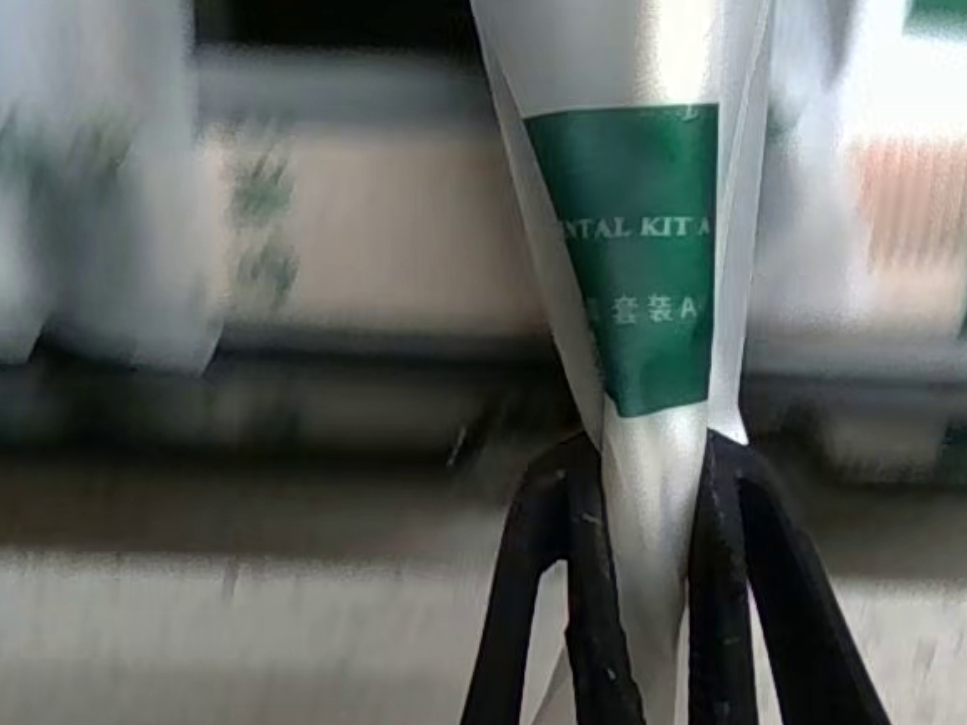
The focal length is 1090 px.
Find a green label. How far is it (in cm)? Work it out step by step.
Position in the image: (625, 157)
Endpoints: (620, 108), (636, 415)
Apparent size = sqrt((636 - 620)^2 + (415 - 108)^2) = 307 px
Physical size ≈ 3.1 cm
Distance from the camera = focal length * physical size / apparent size = 1090 * 3.1 / 307 = 11.0 cm
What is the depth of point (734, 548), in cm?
11.2
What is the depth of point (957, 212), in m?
0.147
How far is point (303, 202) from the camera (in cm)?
15.1
